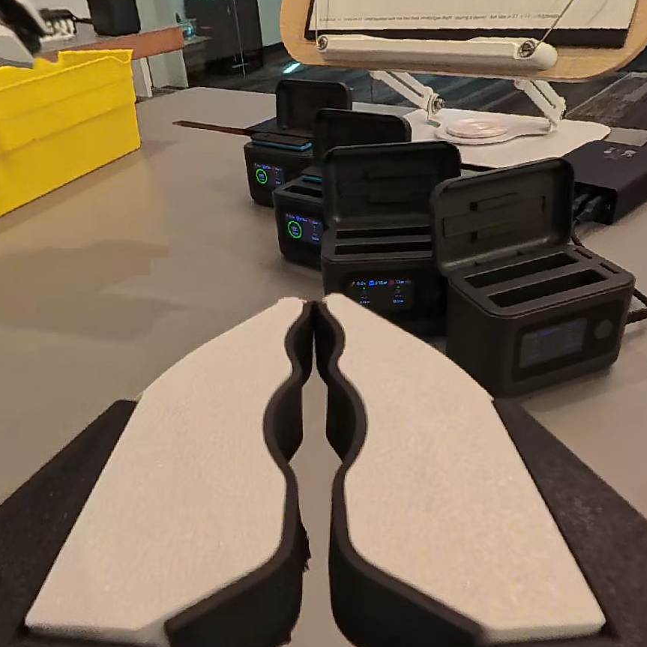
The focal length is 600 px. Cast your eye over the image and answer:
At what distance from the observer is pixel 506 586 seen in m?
0.067

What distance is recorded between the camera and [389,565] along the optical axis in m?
0.069

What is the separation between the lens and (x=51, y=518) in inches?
2.93

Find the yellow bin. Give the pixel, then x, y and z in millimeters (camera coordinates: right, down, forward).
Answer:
(1,145), at (-285, -155, 533)

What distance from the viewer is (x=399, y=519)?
0.247 ft

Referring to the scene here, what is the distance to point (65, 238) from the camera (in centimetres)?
49.4

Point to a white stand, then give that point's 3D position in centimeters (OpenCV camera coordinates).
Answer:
[437,53], at (8.8, -21.1, 48.3)

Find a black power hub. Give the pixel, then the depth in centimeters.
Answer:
(617, 169), 45.2 centimeters

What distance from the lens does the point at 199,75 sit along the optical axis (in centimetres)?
477.5

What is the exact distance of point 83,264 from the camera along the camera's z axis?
0.449 meters

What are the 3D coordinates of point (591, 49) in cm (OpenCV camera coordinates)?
(18.8, -19.3, 43.8)

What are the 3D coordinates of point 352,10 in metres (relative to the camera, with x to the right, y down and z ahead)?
(0.024, -0.277, 0.547)

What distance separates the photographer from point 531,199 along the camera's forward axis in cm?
30.3
